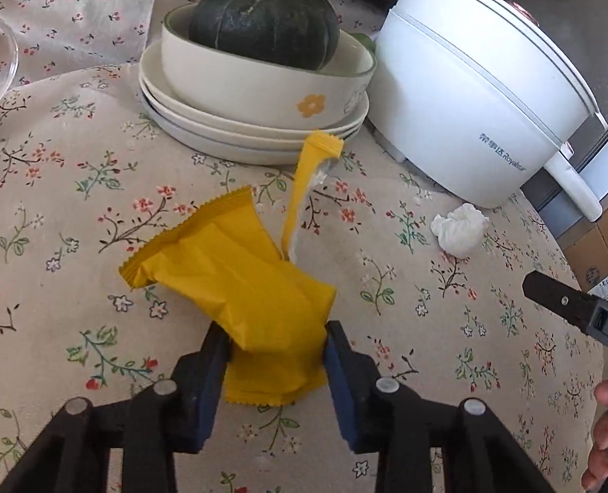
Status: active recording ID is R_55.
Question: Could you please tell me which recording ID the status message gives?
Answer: The recording ID is R_55.

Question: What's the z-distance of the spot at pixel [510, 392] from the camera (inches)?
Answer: About 6.8 in

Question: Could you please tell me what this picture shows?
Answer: A black gripper holds a torn yellow wrapper above a table covered with a floral cloth, with dishes and a white electric pot behind it.

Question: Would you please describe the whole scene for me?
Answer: A table is covered with a pale cloth printed with small flowers and sprigs, and a black two-fingered gripper is in front with a torn yellow wrapper between its fingers. Behind it are a stack of plates, a bowl holding a dark green squash, and a white pot with a handle. A crumpled white tissue-like item lies near the pot, and part of a hand shows at the right edge.

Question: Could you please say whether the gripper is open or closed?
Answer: Partly open, around the wrapper

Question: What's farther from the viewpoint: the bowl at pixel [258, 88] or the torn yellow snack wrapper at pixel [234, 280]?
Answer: The bowl

